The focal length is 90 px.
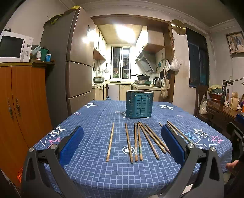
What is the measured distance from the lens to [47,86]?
0.77m

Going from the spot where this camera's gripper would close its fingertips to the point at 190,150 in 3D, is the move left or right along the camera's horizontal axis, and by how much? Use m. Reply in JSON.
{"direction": "right", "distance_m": 0.058}

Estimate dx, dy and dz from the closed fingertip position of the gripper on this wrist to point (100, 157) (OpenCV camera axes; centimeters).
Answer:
(-6.0, 11.9, 8.2)

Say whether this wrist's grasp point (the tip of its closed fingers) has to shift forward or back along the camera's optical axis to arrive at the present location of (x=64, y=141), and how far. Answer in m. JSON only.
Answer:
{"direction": "back", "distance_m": 0.056}

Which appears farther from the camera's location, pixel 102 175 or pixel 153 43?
pixel 153 43

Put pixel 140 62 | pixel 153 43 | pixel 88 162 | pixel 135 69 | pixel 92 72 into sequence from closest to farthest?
pixel 88 162, pixel 153 43, pixel 140 62, pixel 92 72, pixel 135 69

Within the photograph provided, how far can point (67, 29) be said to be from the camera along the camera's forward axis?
0.63m

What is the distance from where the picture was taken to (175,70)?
130.2cm

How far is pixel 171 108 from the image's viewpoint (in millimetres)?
672

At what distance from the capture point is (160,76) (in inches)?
60.04

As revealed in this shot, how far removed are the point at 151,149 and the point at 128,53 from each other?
375.8cm

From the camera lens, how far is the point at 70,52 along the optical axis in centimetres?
68.1

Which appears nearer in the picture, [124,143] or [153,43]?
[124,143]

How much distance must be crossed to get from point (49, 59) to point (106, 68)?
2908 millimetres

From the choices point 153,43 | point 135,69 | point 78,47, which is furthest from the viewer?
point 135,69

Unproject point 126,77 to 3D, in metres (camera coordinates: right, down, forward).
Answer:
(0.172, -0.944, 3.640)

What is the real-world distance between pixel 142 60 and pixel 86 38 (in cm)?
199.7

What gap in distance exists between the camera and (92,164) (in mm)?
187

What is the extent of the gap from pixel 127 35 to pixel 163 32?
4.330 ft

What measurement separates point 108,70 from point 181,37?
2.76 metres

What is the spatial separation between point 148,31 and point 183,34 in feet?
2.36

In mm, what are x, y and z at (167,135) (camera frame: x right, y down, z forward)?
(51, 39, 93)

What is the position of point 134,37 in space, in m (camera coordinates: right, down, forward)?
(0.379, -2.053, 2.541)

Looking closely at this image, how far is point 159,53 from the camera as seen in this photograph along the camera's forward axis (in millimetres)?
1885

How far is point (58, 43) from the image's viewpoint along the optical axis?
26.24 inches

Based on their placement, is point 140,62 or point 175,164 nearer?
point 175,164

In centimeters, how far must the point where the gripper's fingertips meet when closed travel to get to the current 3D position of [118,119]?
34.2
